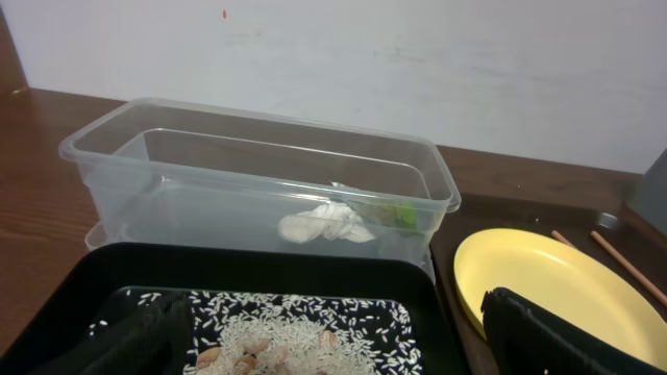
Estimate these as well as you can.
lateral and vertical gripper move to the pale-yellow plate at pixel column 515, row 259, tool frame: 19.2 cm to the right and 15.5 cm down
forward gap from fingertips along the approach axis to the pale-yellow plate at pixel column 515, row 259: 22.0 cm
